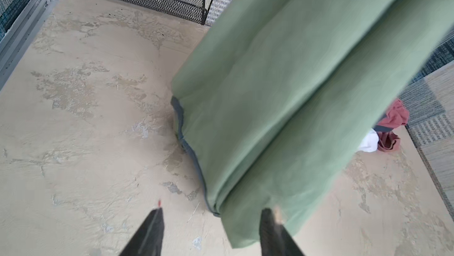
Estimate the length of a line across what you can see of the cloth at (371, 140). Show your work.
True size ≈ 6.2 cm
Edge pixels: (365, 151), (377, 132)
Size in the image = √((377 - 365)² + (151 - 132)²) = 22 px
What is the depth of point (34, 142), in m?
0.351
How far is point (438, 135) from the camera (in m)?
0.676
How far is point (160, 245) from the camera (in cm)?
9.1
